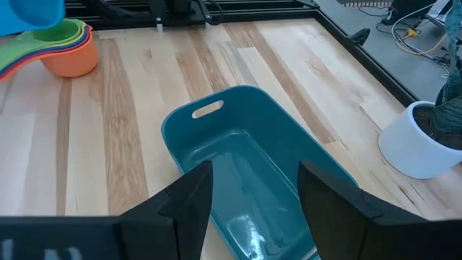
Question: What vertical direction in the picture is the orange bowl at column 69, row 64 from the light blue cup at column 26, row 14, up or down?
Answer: Down.

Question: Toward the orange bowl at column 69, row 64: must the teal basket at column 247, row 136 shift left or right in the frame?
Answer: Left.

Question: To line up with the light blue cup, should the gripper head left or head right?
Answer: Left.

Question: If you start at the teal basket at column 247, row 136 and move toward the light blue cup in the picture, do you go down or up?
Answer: Up.

